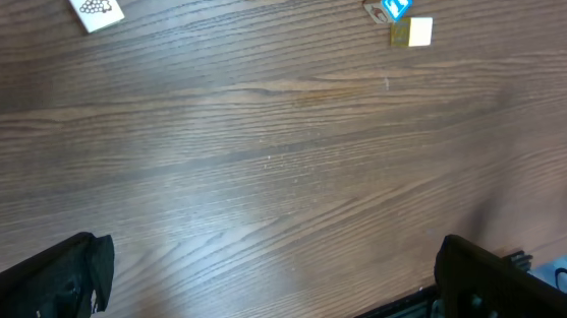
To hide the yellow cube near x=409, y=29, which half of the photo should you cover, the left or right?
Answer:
right
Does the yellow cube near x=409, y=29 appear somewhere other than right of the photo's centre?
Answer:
no
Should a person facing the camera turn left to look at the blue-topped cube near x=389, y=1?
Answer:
yes
